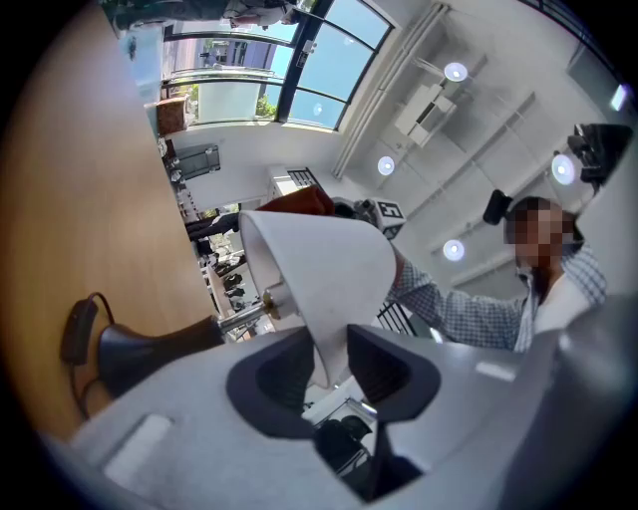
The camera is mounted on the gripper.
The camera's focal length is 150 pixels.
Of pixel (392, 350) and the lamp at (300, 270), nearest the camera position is pixel (392, 350).
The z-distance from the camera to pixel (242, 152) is 2.75 metres.
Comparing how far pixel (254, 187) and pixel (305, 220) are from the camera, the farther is pixel (254, 187).
